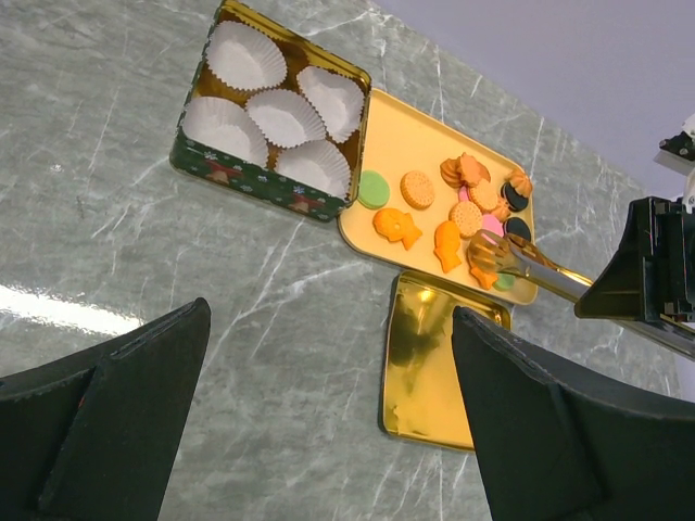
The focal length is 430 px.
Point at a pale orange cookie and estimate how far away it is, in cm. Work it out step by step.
Pixel: (416, 185)
Edges: (412, 172), (424, 208)
Apparent size = √((424 - 412)² + (208 - 172)²) = 38 px
Physical size ≈ 4.7 cm
Depth = focal length · physical size / apparent size = 430 · 4.7 / 38 = 53.2 cm
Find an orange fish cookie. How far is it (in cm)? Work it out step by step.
Pixel: (394, 225)
Edges: (387, 239), (406, 213)
Apparent size = √((406 - 387)² + (239 - 213)²) = 32 px
Physical size ≈ 3.8 cm
Depth = focal length · physical size / apparent size = 430 · 3.8 / 32 = 51.1 cm
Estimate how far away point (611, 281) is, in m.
0.376
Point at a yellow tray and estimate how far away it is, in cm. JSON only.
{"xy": [424, 409], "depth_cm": 44.3}
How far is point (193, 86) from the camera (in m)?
0.366
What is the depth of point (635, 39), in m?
0.597
